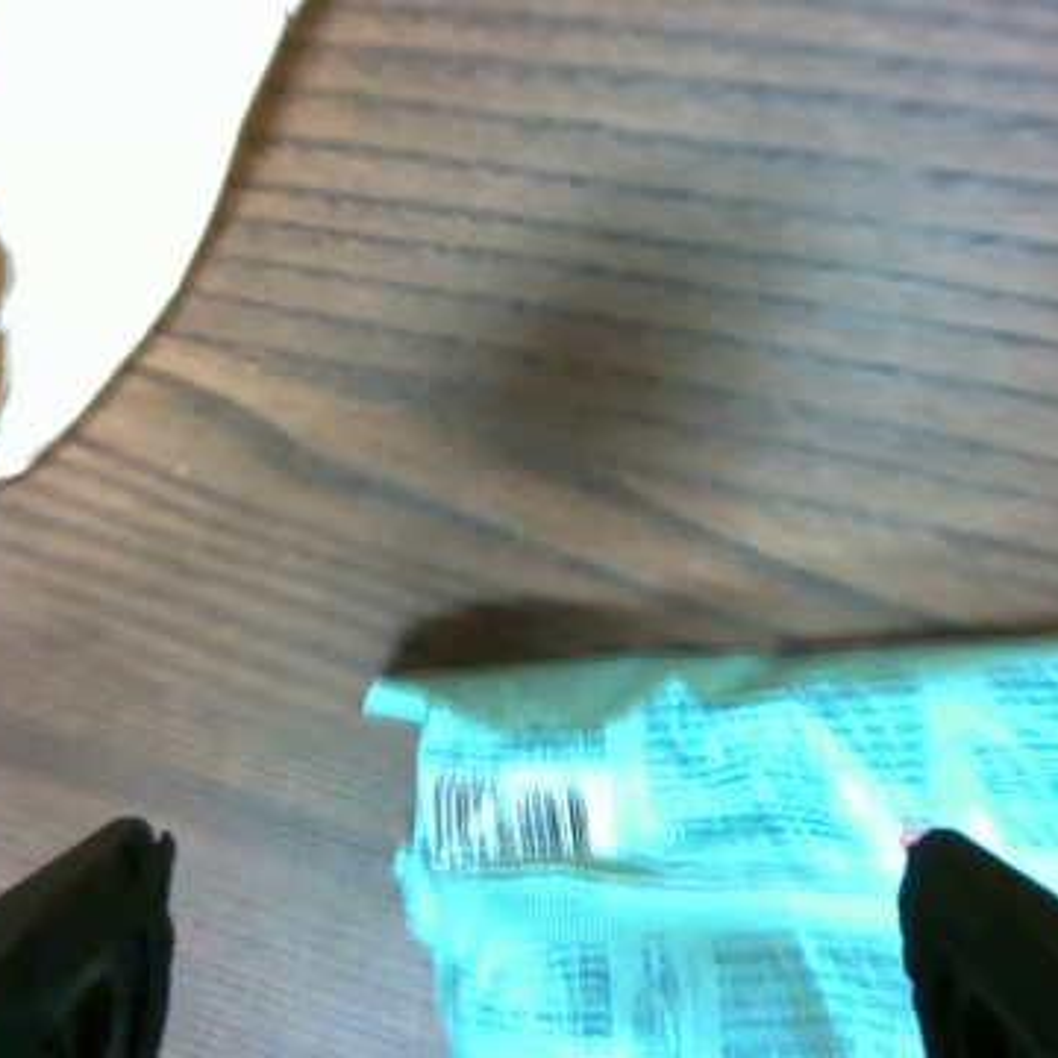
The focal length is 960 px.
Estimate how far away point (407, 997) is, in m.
0.168
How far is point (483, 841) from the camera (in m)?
0.137
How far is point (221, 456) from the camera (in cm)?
15.7
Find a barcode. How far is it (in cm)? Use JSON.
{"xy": [501, 821], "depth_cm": 13.5}
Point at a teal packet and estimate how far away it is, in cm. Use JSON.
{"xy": [677, 803], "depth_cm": 13.3}
